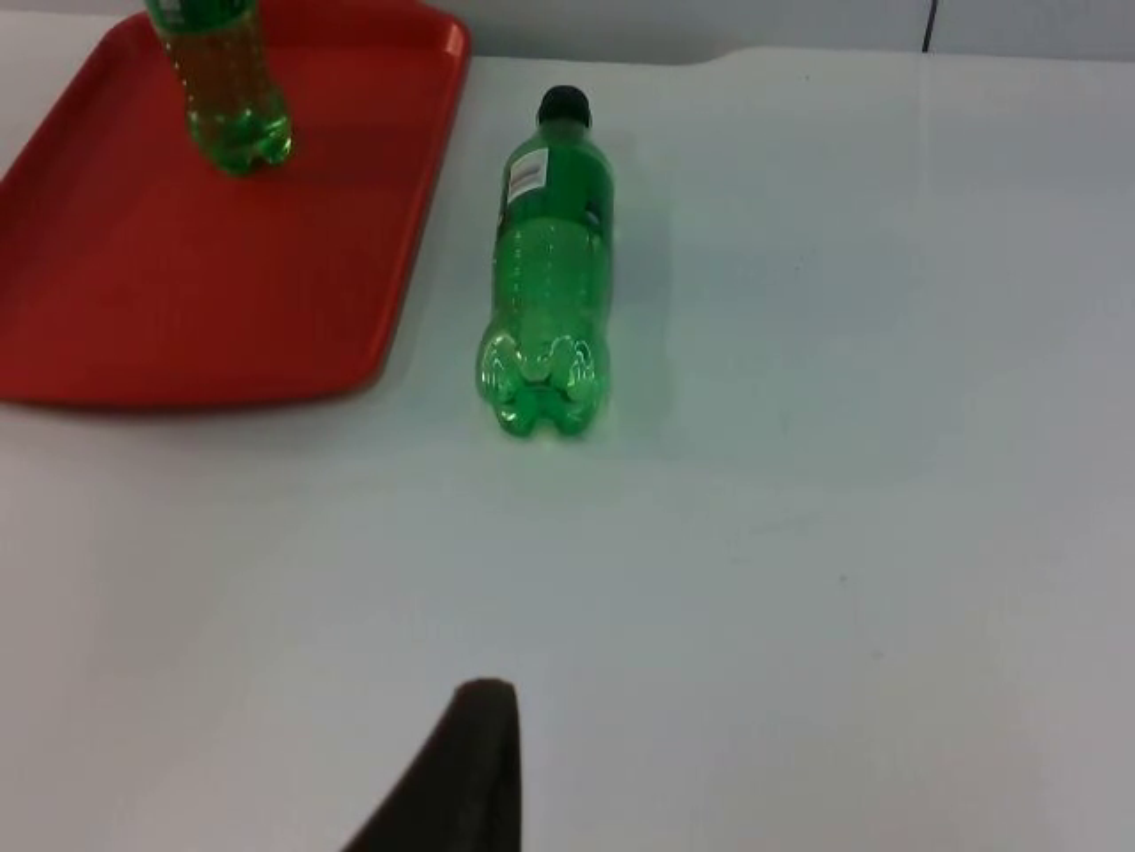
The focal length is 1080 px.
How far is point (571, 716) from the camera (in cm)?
41.9
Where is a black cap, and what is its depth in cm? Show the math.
Pixel: (564, 102)
Edges: (542, 103), (590, 107)
Size in the image = sqrt((590 - 542)^2 + (107 - 103)^2) = 48 px
Real size ≈ 2.7 cm
Depth = focal length * real size / size in the image = 1080 * 2.7 / 48 = 60.8 cm
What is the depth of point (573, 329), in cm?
48.8
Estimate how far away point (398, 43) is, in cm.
73.6
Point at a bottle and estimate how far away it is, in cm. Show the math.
Pixel: (541, 362)
Edges: (494, 260), (611, 263)
Size in the image = sqrt((611 - 494)^2 + (263 - 260)^2) = 117 px
Real size ≈ 5.7 cm
Depth = focal length * real size / size in the image = 1080 * 5.7 / 117 = 52.6 cm
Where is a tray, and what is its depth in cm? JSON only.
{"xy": [167, 283], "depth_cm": 59.5}
